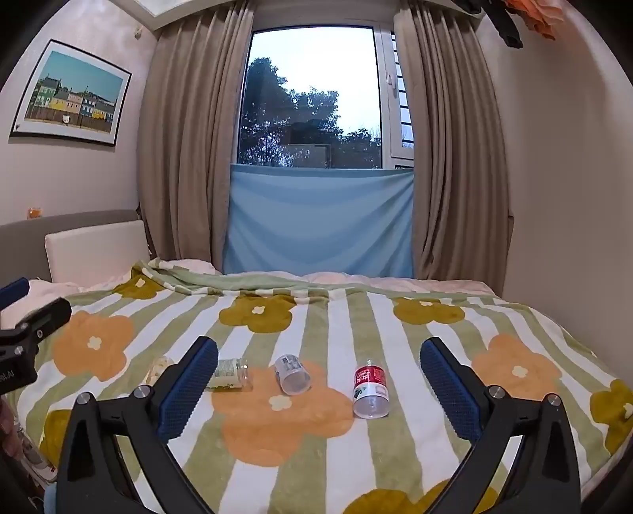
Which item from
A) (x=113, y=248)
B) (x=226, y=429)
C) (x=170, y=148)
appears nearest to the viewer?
(x=226, y=429)

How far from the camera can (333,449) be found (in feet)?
0.992

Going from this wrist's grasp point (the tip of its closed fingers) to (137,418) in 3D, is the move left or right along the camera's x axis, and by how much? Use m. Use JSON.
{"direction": "left", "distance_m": 0.056}

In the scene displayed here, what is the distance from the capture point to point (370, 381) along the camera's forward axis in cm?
39.8

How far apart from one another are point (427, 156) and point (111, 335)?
4.775 feet

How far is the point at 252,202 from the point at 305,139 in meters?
0.468

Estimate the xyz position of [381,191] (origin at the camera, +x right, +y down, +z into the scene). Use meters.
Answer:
(0.361, -0.438, 1.265)

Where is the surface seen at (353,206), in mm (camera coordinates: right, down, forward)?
(202, -352, 1287)

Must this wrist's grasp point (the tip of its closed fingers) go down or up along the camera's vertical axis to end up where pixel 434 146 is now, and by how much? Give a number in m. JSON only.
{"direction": "up", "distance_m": 0.658}

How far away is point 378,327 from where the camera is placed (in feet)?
2.178

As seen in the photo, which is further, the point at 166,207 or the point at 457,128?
the point at 166,207

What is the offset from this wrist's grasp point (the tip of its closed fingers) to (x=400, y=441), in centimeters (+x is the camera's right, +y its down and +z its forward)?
(13.3, 23.8, 17.4)

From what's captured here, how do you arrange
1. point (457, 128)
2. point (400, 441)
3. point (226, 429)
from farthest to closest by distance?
point (457, 128), point (226, 429), point (400, 441)

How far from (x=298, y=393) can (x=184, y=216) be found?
1.047 m

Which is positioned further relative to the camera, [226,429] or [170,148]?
[170,148]

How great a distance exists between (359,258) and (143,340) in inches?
44.46

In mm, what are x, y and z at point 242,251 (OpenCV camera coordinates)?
(-423, -109, 1350)

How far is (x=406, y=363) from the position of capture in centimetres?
51.7

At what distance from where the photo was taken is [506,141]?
0.883 m

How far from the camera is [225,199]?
1183 millimetres

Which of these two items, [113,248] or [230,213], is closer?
[113,248]

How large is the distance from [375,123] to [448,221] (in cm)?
69.1

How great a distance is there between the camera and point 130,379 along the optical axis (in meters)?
0.389

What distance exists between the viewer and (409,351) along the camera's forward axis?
55.6 centimetres

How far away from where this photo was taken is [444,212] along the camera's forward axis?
1062mm

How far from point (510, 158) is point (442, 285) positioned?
82.3cm

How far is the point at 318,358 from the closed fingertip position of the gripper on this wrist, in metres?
0.467
